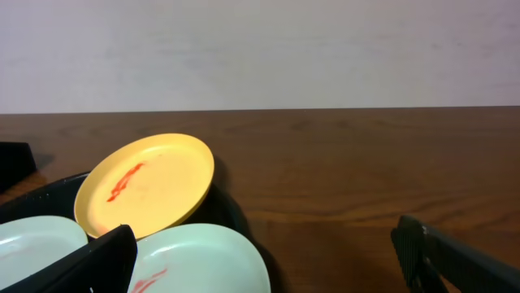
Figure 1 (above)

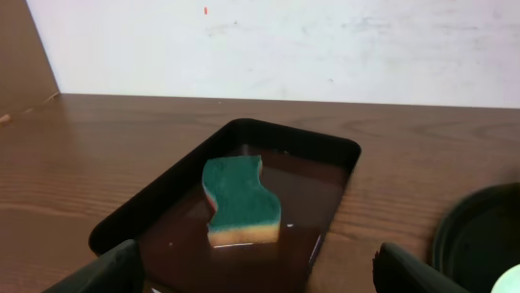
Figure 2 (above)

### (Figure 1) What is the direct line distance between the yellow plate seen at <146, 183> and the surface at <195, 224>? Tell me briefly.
12.8 cm or so.

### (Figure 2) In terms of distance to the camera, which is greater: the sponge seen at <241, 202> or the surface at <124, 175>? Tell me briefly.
That would be the surface at <124, 175>.

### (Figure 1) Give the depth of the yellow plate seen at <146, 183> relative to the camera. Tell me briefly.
The depth is 36.0 cm.

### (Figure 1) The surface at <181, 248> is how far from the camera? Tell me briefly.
I'd estimate 26.9 cm.

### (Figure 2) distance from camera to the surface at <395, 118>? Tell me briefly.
Close to 53.3 cm.

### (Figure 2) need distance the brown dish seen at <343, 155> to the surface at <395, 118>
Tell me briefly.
My estimate is 19.7 cm.

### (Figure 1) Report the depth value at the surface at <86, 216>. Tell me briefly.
It's about 32.0 cm away.

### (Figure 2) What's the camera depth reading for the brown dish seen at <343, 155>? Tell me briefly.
The camera is 39.3 cm from the brown dish seen at <343, 155>.

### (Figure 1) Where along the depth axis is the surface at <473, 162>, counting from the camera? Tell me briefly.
About 39.5 cm.

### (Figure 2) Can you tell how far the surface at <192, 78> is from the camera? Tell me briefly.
60.8 cm or so.

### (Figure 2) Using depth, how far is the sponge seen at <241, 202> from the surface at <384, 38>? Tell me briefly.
~38.3 cm

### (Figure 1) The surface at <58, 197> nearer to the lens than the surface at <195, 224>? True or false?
False.

